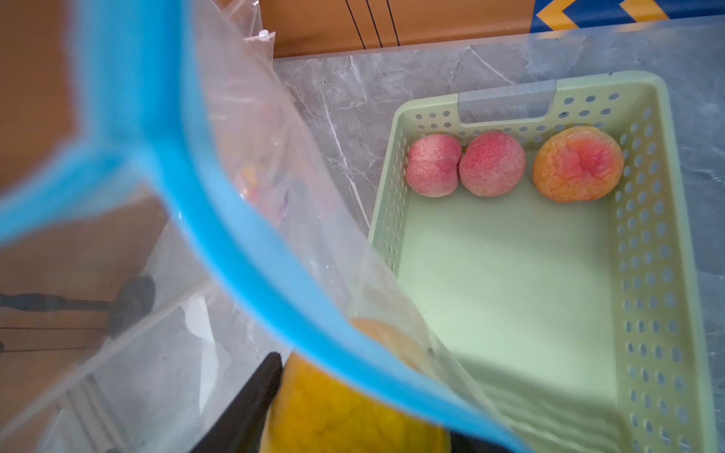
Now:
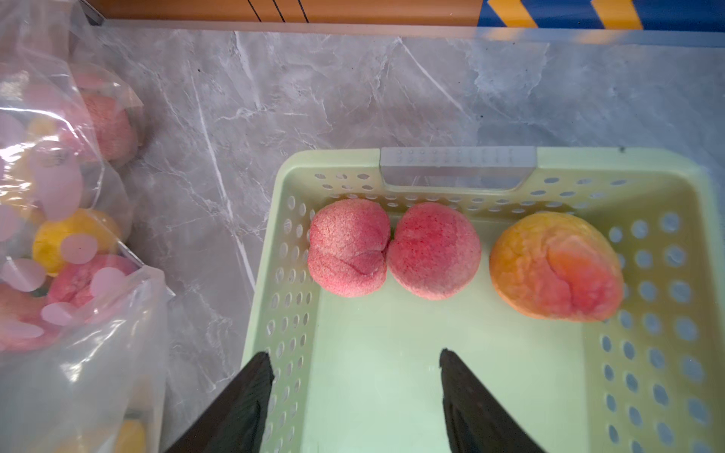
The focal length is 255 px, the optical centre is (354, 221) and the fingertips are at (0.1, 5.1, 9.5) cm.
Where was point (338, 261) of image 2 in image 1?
[429, 163]
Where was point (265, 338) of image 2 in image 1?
[383, 214]
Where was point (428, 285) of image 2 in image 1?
[486, 172]
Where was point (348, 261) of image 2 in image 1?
[435, 162]
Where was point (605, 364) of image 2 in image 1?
[619, 227]
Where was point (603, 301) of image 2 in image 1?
[603, 162]
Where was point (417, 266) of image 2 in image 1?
[480, 159]
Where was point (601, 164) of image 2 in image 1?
[598, 83]
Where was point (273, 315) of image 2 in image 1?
[386, 202]
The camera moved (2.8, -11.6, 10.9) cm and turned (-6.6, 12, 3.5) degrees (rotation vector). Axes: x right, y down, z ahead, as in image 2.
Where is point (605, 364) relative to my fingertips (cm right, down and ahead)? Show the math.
In image 1: (619, 227)
Lens distortion: small
Corrected for the turn = (619, 227) rotated by (6.6, -12, -3.5) degrees = (527, 187)
Parallax in y = 187 - 364 = -177 px
Pixels from centre = 187 - 221 = -34 px
Depth = (focal length * move down - pixels from centre * move ahead) / parallax = (255 * (-11.6) - (-34) * 10.9) / (-177) = (-2958 - (-370.6)) / (-177) = -2587.4 / (-177) = 14.6 cm
Right of the camera: about 14.4 cm
Down from the camera: about 7.7 cm
From the fingertips = (right, down, depth) - fingertips = (14.4, 7.7, 14.6) - (0.1, 5.1, 9.5) = (14.3, 2.6, 5.1) cm
Between the fingers? no
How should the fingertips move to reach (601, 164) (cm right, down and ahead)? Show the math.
In image 1: (598, 83)
Lens distortion: small, but non-square pixels can throw off triangulation
Estimated depth: about 12.0 cm
Right of the camera: about 11.7 cm
Down from the camera: about -2.5 cm
From the fingertips = (right, down, depth) - fingertips = (11.7, -2.5, 12.0) - (0.1, 5.1, 9.5) = (11.6, -7.6, 2.5) cm
Between the fingers? no
